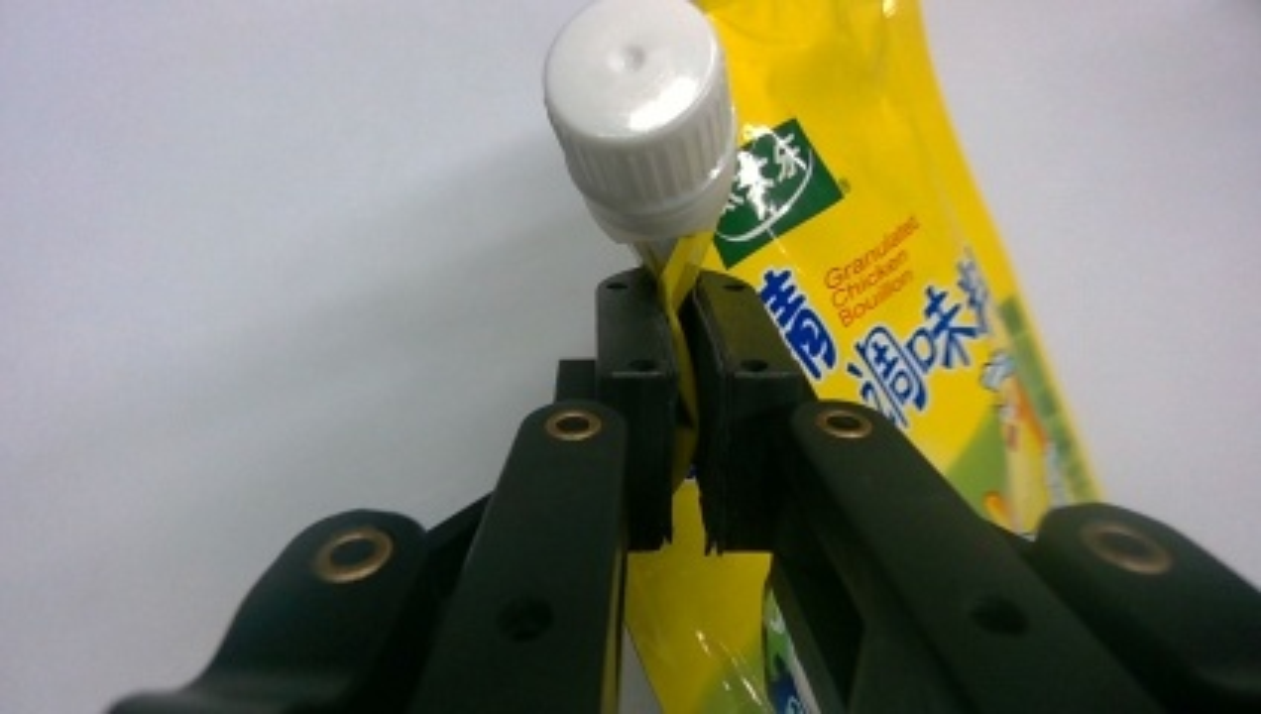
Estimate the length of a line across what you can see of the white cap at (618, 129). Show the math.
Physical size ~ 2.5 cm
Edge pixels: (554, 129), (736, 129)
Apparent size = 736 - 554 = 182 px
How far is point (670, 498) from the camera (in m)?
0.089
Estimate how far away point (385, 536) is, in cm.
6.2
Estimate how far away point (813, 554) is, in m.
0.078
